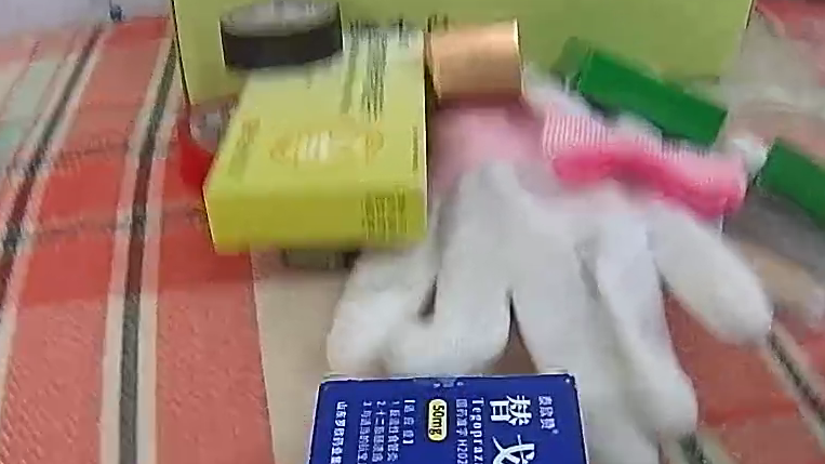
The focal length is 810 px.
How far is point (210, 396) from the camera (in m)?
0.226
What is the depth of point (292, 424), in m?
0.221
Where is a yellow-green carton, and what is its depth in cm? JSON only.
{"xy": [320, 158], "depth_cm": 24.0}
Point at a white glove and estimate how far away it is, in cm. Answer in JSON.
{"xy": [536, 288], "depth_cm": 22.0}
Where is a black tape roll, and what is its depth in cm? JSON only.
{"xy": [282, 34], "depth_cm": 28.0}
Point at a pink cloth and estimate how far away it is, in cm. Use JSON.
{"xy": [634, 158], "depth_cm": 24.0}
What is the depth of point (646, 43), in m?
0.367
